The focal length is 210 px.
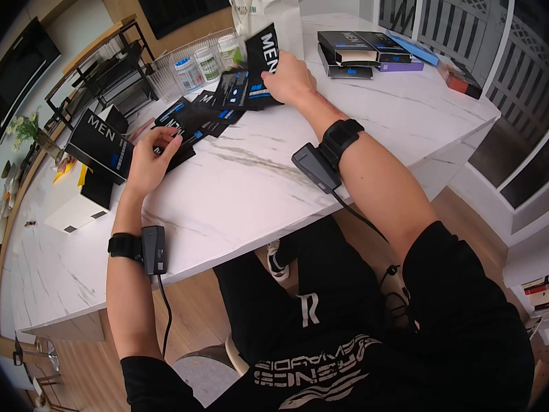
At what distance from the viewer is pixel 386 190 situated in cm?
22.4

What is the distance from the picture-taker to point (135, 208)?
0.883 feet

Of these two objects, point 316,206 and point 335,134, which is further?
point 316,206

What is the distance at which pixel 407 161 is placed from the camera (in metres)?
0.291

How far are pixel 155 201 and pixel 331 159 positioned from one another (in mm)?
297

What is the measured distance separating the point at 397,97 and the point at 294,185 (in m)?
0.314

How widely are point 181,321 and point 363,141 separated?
1221 mm

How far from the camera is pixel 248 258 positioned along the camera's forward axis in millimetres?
618

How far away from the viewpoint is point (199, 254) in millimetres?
283

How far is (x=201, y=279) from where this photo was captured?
1.074m

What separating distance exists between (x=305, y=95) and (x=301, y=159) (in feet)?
0.295

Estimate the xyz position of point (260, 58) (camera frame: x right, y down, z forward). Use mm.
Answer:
(-27, -274, 326)

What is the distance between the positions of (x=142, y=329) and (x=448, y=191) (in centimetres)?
149.5

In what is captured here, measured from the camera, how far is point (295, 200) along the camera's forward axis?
29.5 cm

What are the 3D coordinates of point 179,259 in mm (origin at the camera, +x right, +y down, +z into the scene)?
(-140, 78, 283)

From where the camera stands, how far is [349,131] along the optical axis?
24.0cm

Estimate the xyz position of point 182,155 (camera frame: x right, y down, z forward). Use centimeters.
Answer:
(-17.3, -9.5, 36.5)

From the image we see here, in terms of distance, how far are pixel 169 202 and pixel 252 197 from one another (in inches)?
5.78

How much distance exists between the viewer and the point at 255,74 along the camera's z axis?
13.77 inches

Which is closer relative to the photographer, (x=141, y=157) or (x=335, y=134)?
(x=335, y=134)
